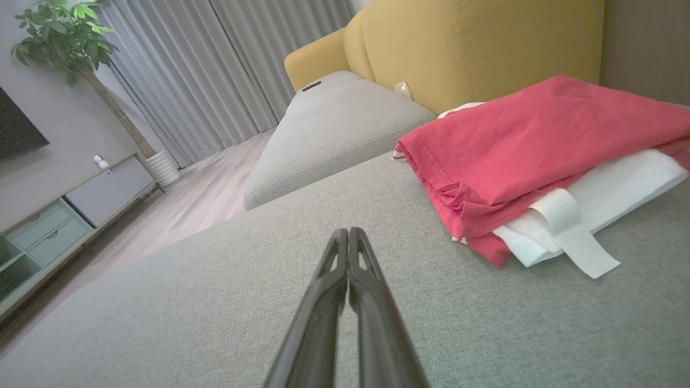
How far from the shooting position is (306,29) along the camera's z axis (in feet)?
10.340

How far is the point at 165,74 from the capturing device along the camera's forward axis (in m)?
3.227

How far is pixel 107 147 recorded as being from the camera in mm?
2699

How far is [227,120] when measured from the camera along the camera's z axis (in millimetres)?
3578

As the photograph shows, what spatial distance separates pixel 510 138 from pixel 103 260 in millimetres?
2497

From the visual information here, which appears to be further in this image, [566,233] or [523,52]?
[523,52]

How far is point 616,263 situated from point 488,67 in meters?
0.486

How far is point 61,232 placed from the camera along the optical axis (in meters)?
1.765

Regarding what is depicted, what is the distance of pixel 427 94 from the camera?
2.356 feet

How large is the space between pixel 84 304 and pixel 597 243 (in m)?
0.648

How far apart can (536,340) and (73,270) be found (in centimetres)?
284.4

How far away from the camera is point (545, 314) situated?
0.495 feet

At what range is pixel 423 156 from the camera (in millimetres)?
242

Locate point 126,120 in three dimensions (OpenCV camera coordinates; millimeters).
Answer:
(-2431, -1053, 2866)

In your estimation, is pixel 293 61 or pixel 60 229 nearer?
pixel 60 229

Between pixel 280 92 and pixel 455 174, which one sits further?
pixel 280 92

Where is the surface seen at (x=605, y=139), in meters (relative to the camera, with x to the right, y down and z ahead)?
(0.185, -0.054, 0.181)
